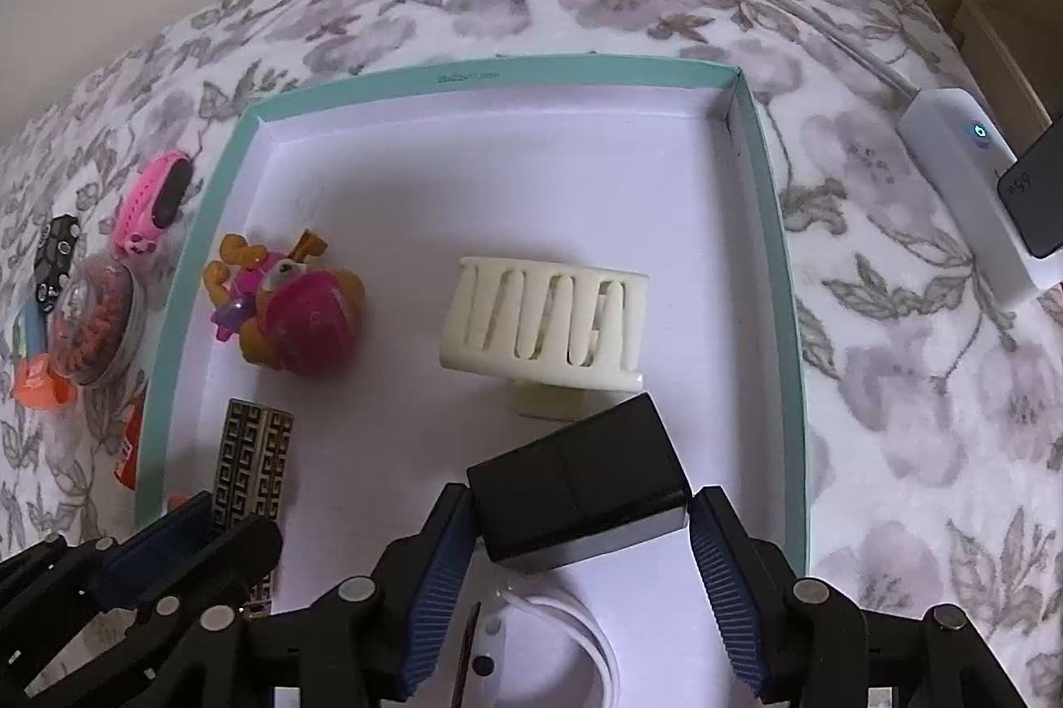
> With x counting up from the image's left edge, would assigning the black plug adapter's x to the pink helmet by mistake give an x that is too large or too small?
too large
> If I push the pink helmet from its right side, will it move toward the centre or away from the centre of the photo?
away from the centre
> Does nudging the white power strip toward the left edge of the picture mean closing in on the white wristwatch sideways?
yes
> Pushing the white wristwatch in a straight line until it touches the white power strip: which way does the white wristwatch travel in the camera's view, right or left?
right
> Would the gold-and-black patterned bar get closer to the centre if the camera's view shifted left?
yes
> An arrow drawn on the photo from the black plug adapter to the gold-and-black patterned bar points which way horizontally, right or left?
left
